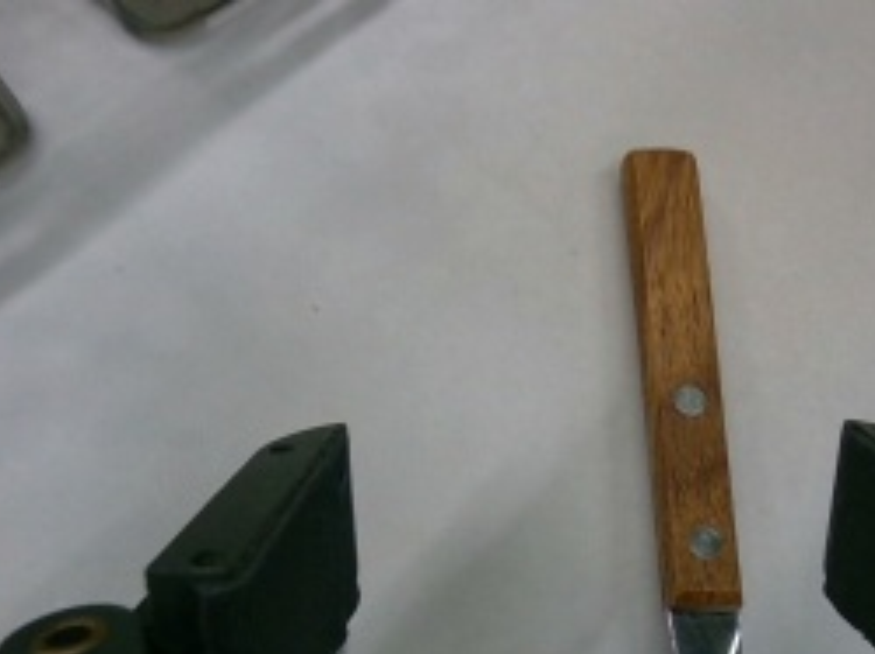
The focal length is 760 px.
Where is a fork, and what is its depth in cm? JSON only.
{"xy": [687, 508], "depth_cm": 13.2}
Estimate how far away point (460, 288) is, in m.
0.16
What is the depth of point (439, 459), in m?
0.14
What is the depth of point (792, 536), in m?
0.14
